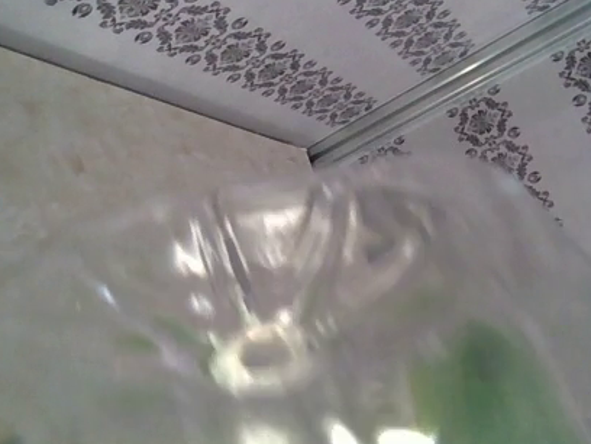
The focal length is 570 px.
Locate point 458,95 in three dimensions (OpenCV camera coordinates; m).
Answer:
(0.202, -0.157, 0.705)

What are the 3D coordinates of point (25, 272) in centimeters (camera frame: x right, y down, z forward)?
(-15.8, 2.9, 33.5)

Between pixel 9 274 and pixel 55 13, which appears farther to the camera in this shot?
pixel 55 13

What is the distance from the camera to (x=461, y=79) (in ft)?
2.286

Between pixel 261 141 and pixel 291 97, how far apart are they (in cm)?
5.9

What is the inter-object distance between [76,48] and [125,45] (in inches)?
1.50

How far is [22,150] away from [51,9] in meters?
0.106

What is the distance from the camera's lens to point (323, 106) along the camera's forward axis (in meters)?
0.687

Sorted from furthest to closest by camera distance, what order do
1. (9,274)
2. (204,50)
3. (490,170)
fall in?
1. (490,170)
2. (204,50)
3. (9,274)

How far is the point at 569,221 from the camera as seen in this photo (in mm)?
639

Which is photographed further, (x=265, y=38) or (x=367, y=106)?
(x=367, y=106)

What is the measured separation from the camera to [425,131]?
736mm

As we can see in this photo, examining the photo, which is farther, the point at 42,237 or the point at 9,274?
the point at 42,237

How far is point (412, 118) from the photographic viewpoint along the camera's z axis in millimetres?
732

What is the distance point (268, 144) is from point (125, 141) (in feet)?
0.764

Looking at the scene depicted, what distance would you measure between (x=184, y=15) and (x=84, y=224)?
0.612ft

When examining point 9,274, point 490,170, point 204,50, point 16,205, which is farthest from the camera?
point 490,170

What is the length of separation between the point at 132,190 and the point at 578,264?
1.579 ft

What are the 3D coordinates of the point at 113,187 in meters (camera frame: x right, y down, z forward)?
(-0.134, -0.025, 0.425)

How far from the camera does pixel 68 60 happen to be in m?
0.455

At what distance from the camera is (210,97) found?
58.3cm

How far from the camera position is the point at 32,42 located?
0.424 metres

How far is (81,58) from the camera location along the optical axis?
45.9 centimetres
